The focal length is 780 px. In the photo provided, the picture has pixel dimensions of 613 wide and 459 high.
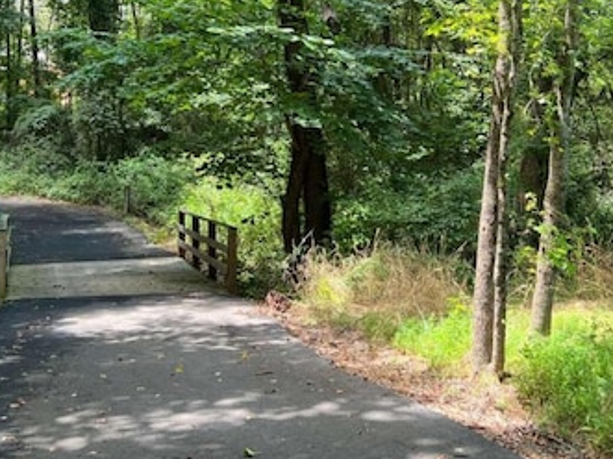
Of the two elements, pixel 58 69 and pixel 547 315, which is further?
pixel 58 69

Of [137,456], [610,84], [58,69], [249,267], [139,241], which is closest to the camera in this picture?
[137,456]

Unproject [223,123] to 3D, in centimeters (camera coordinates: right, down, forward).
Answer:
(-127, -163, 1186)

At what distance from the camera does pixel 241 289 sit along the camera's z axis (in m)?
11.6

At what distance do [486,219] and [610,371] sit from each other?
4.79 feet

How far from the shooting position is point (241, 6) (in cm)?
1026

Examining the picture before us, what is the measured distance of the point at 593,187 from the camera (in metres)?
11.7

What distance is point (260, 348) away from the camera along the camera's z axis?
7.91 metres

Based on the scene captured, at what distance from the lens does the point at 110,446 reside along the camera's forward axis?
5.26 m

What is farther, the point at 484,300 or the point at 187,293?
the point at 187,293

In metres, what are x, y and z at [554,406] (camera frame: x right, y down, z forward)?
(1.74, 1.23, 5.59)

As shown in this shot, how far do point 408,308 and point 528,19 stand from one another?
3551 mm

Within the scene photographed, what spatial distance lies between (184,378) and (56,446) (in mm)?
1727

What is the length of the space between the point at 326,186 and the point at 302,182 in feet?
1.29

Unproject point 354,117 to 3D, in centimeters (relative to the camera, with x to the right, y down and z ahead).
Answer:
(66, -155, 1069)

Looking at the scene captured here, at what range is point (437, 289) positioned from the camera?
29.0ft

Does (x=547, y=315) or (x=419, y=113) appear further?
(x=419, y=113)

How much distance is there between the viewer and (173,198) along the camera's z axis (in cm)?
2067

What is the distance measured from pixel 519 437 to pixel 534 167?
6395mm

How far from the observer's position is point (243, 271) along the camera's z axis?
12261mm

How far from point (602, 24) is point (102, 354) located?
5811mm

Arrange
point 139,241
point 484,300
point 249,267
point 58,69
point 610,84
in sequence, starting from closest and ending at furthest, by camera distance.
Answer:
point 484,300 < point 610,84 < point 249,267 < point 139,241 < point 58,69

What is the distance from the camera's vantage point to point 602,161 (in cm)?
1188
